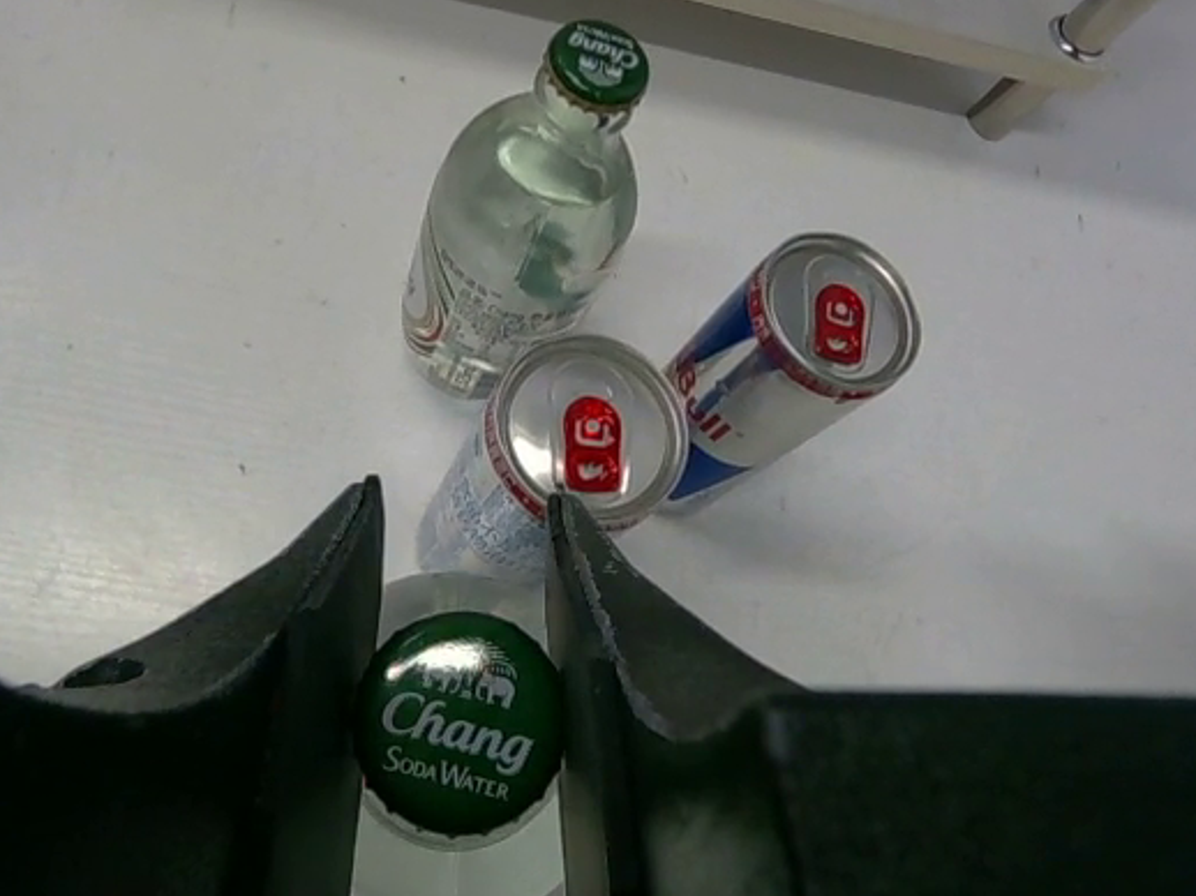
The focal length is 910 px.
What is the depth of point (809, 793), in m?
0.040
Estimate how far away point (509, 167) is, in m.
0.256
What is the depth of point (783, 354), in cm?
25.4
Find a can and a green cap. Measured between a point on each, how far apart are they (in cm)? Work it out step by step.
Can: at (816, 331), depth ≈ 25.9 cm
Green cap: at (460, 689), depth ≈ 11.3 cm
Gap in the image plane ≈ 11.0 cm
Depth gap = 25.9 - 11.3 = 14.6 cm
Straight-line distance = sqrt(gap in the image plane^2 + depth gap^2) = sqrt(11.0^2 + 14.6^2) = 18.3 cm
